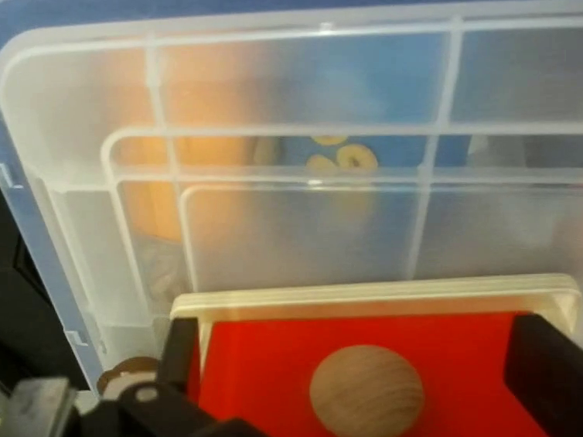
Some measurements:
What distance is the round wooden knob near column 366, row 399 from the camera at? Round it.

7 inches

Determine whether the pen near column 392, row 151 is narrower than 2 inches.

I can't see the pen here.

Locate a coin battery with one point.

I can't find the coin battery in this picture.

